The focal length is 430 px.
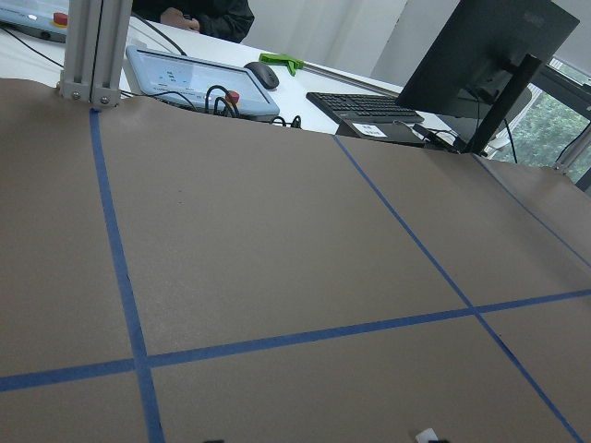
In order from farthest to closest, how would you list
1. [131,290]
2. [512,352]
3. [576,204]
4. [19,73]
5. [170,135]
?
[576,204] → [19,73] → [170,135] → [512,352] → [131,290]

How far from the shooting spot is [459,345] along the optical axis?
46.8 centimetres

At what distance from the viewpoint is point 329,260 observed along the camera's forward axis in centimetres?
49.2

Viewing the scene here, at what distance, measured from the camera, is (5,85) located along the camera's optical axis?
0.504 meters

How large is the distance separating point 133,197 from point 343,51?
2234 millimetres

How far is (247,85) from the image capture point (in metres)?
1.003

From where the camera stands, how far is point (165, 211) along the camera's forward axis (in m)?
0.449

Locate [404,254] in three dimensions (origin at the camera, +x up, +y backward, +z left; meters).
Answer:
(-0.041, -0.563, -0.142)

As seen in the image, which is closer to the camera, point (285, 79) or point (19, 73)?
point (19, 73)

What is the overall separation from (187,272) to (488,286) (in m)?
0.410

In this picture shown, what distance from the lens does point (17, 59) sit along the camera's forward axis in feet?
2.511

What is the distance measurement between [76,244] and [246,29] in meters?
1.416

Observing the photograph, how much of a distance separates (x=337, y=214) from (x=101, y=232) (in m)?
0.298

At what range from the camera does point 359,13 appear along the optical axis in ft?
7.572

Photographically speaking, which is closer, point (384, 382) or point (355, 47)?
point (384, 382)

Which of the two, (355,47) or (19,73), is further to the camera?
(355,47)

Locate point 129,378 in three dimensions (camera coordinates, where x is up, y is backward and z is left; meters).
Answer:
(-0.110, -0.302, 0.117)

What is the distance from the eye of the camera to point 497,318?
0.534m

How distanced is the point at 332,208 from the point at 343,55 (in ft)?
6.801

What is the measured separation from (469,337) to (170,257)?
340mm

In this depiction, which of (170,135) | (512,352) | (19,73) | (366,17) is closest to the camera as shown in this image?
(512,352)

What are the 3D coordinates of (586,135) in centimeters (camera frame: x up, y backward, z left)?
(23.5, -113.3, -77.4)

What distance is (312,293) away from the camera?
1.449 feet
